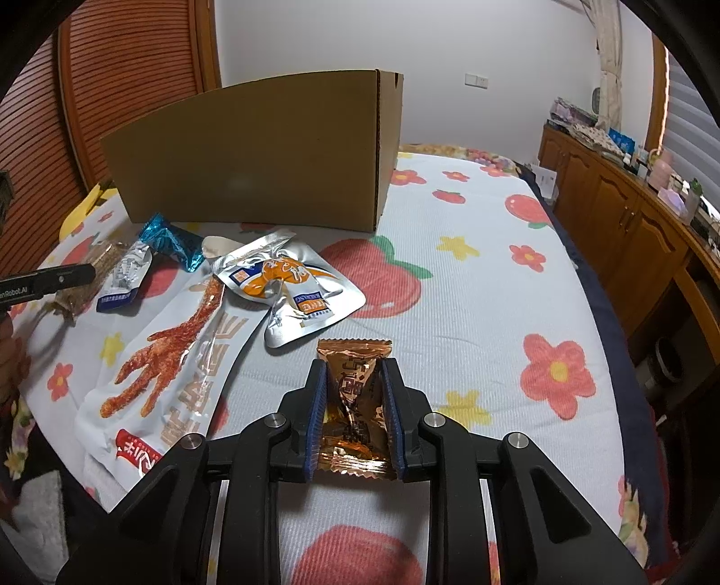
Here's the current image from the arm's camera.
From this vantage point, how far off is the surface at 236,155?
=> 17.7 cm
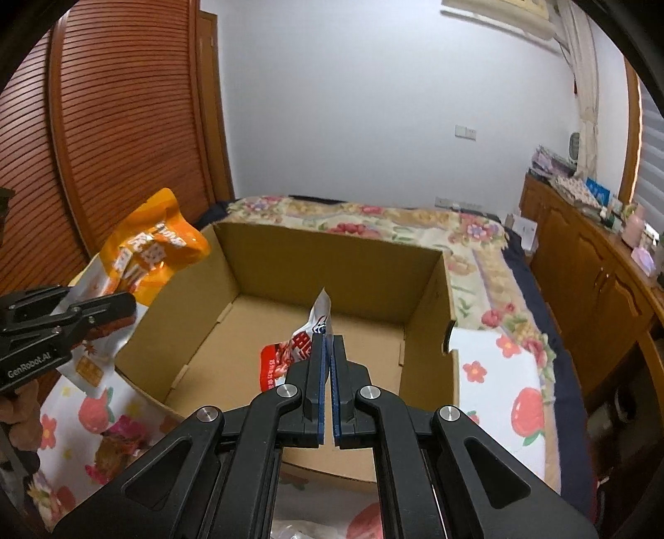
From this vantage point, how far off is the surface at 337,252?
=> 30.3 cm
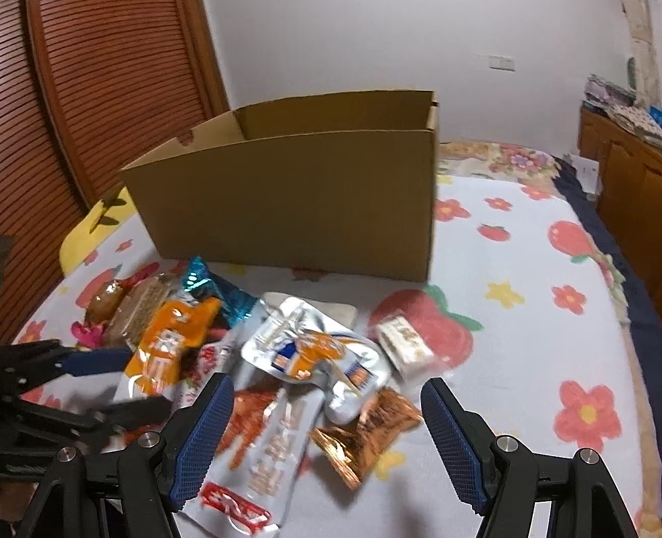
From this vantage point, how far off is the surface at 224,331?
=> 22.8 cm
